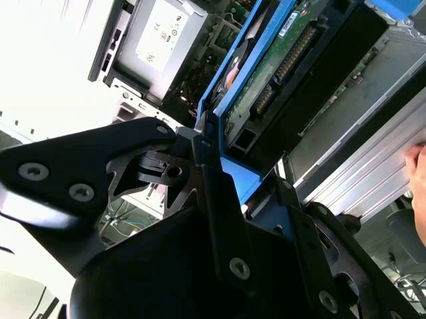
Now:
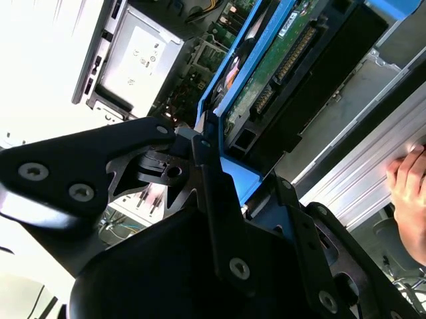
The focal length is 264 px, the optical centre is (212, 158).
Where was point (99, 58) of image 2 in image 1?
[118, 31]
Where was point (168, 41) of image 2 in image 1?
[191, 13]
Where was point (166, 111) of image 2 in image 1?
[181, 95]
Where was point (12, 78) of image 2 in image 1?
[22, 63]
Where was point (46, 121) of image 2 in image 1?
[55, 108]
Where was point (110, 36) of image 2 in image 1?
[130, 7]
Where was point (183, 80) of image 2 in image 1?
[198, 63]
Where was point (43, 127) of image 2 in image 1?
[52, 114]
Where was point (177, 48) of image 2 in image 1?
[200, 21]
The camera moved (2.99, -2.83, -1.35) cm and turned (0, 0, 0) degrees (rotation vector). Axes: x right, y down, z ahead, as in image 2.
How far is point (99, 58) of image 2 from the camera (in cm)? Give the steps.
Same point in image 1: (118, 31)
Lens distortion: small
Without the rotation = (118, 31) rotated by (0, 0, 0) degrees = (118, 31)
Parallax in y = 31 - 58 = -27 px
Pixels from centre = 31 - 158 = -127 px
Depth = (focal length · move down - pixels from centre · move ahead) / parallax = (264 · (-2.83) - (-127) · (-1.35)) / (-27) = (-747.12 - 171.45) / (-27) = -918.57 / (-27) = 34.0 cm
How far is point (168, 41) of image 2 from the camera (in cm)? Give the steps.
Same point in image 1: (191, 13)
Lens distortion: small
Without the rotation = (191, 13) rotated by (0, 0, 0) degrees = (191, 13)
Parallax in y = 13 - 41 = -28 px
Pixels from centre = 13 - 158 = -145 px
Depth = (focal length · move down - pixels from centre · move ahead) / parallax = (264 · (-2.83) - (-145) · (-1.35)) / (-28) = (-747.12 - 195.75) / (-28) = -942.87 / (-28) = 33.7 cm
